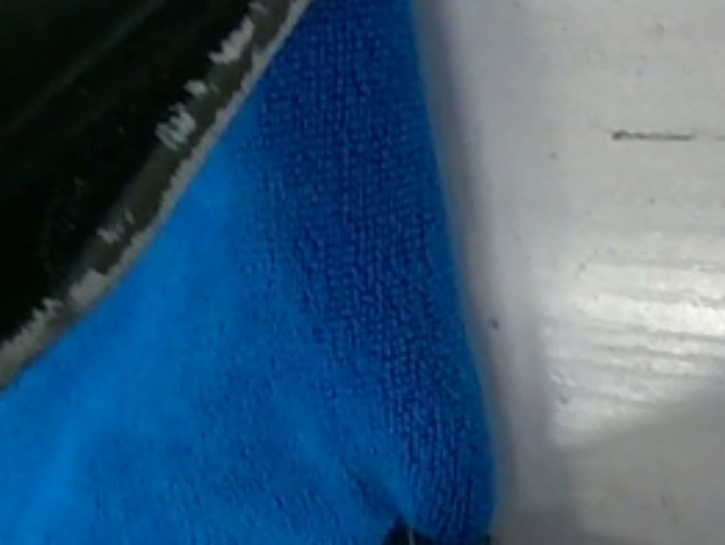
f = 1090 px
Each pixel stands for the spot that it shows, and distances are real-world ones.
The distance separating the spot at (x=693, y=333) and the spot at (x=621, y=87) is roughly 28mm.
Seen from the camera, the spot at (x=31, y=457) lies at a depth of 187mm.
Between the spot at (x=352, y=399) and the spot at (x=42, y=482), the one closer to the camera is the spot at (x=352, y=399).
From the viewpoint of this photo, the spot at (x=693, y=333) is 121mm away.
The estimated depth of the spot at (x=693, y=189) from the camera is 118mm.
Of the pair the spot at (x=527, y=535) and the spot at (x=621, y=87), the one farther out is the spot at (x=527, y=535).
